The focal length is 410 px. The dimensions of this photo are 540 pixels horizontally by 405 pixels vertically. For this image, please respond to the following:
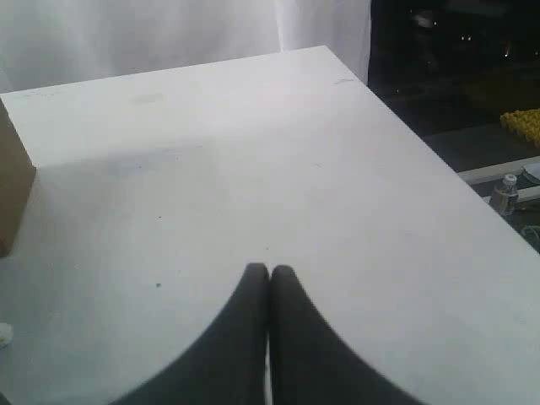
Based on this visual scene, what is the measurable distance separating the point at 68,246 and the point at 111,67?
0.479 m

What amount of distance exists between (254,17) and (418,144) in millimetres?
441

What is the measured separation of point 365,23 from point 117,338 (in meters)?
0.727

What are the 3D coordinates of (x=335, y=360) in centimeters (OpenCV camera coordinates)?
(1.1, 3.0, 7.2)

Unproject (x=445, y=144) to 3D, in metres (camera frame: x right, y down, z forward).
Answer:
(0.730, -0.168, 1.734)

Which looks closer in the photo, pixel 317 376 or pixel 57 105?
pixel 317 376

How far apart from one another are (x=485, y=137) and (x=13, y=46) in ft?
5.532

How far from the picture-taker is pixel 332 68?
0.649 metres

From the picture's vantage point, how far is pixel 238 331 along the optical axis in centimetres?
8.0

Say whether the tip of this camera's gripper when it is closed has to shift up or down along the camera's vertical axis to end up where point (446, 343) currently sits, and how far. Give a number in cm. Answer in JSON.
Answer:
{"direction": "down", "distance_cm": 7.1}

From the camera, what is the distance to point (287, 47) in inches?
31.39

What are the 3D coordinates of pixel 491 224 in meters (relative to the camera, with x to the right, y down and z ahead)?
(0.188, 0.033, 0.355)

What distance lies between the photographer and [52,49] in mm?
721

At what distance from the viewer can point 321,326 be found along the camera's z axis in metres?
0.085

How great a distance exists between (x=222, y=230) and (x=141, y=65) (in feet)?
1.670

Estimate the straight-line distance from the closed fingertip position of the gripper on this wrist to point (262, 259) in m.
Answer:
0.227

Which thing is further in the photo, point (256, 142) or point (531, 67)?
point (531, 67)

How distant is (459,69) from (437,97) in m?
0.209

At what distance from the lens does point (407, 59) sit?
2027 mm

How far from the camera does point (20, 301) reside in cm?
33.1

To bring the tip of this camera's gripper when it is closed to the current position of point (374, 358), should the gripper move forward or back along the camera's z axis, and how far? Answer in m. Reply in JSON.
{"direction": "forward", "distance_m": 0.149}

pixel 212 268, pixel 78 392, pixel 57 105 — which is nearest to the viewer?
pixel 78 392

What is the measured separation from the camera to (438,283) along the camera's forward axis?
12.27 inches

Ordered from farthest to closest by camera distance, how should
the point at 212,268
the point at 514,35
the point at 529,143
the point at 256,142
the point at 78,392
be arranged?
the point at 514,35, the point at 529,143, the point at 256,142, the point at 212,268, the point at 78,392

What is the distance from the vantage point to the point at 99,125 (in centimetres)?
56.3

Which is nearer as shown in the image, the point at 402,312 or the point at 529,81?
the point at 402,312

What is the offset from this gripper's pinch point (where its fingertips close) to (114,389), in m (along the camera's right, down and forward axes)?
(-0.098, 0.099, 0.148)
